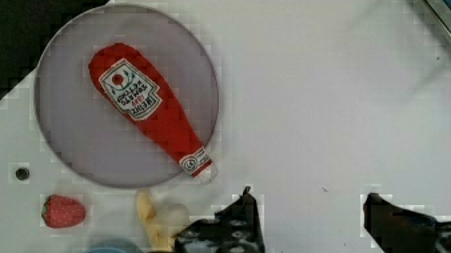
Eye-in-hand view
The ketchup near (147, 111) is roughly 61 millimetres across.
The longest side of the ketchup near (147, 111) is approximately 207 millimetres.
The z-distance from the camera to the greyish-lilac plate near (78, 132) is 544 millimetres.
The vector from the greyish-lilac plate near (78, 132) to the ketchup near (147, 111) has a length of 103 millimetres.
